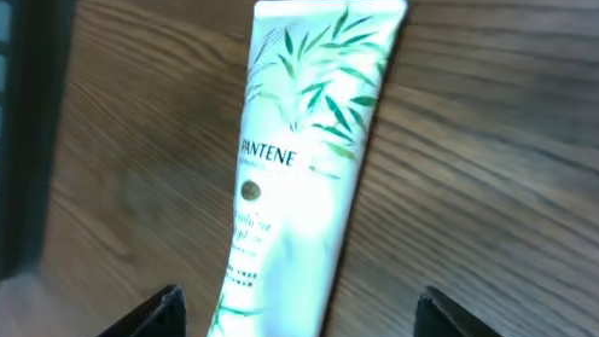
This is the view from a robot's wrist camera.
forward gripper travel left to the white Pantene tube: 9.3 centimeters
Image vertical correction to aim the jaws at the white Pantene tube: up
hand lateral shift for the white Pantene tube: right 0.9 centimeters
